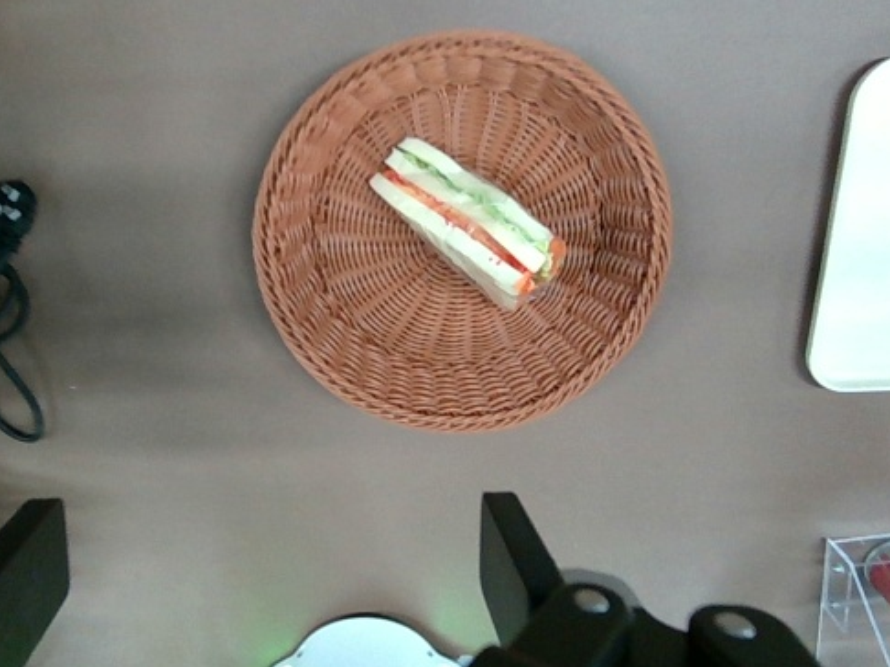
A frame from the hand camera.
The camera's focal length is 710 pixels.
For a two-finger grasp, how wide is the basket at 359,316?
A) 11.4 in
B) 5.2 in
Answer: A
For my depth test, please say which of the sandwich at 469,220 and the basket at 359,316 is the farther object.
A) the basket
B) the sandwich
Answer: A
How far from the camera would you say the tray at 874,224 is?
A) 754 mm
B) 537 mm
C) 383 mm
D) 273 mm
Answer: B
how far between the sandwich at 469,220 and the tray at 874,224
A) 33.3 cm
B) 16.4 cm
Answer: A
